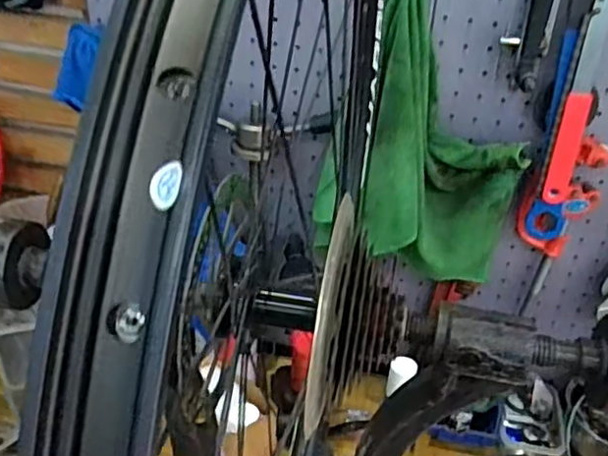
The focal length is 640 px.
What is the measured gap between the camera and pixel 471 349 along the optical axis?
36.7 centimetres

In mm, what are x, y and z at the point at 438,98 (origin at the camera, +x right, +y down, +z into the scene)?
(177, -166, 836)

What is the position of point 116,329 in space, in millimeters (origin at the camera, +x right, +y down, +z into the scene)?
(-40, 22, 140)

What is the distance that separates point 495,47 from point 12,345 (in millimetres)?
631

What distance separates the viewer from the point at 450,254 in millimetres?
855

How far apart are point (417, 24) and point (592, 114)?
0.24 meters

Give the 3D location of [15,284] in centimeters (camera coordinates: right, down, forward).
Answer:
(-18.0, 3.6, 41.3)

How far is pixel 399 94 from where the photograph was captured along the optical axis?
0.77 meters

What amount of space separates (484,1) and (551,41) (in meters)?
0.09

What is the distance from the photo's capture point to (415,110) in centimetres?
78.0

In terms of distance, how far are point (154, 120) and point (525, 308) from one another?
0.89 meters

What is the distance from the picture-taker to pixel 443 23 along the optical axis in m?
0.79

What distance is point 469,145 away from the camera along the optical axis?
80.3 cm

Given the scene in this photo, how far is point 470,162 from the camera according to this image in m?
0.81

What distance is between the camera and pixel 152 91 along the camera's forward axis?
0.15 metres

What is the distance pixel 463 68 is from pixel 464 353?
0.53 m

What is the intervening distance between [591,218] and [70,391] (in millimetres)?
858

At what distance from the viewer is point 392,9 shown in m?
0.76
